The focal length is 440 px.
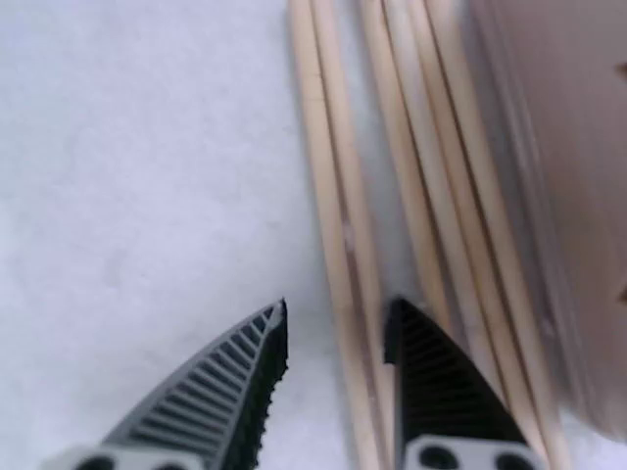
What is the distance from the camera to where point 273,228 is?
0.125 metres

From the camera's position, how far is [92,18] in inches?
4.70

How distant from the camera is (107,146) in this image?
0.125 m

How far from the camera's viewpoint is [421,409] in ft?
0.281

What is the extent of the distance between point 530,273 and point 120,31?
0.129 meters

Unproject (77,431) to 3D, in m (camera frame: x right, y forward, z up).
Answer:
(-0.075, 0.140, -0.062)

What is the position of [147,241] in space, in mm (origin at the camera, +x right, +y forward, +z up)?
(-49, 129, -2)

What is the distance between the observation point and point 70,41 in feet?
0.397

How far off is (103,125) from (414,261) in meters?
0.095

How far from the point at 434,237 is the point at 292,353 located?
53 millimetres

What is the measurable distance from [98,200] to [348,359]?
85mm

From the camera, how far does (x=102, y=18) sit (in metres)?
0.119

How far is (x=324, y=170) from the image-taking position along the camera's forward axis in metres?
0.118

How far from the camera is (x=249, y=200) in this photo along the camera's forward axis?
4.89 inches

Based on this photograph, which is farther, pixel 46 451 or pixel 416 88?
pixel 46 451

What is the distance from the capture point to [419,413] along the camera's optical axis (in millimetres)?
85

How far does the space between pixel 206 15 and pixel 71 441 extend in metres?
0.135

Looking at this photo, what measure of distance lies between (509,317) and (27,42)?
0.152 metres

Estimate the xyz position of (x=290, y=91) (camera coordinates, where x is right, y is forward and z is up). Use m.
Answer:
(-0.006, 0.118, 0.039)
